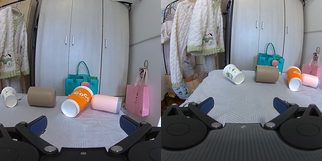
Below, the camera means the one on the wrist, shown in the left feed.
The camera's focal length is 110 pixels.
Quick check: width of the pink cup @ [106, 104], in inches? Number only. 2.2
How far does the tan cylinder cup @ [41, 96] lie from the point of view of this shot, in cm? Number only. 38.1
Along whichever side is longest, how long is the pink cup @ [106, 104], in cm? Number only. 10.8
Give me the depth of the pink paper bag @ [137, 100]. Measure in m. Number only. 0.899
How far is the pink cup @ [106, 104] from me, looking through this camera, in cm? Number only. 38.8
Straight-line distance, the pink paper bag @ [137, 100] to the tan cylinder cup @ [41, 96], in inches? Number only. 32.1
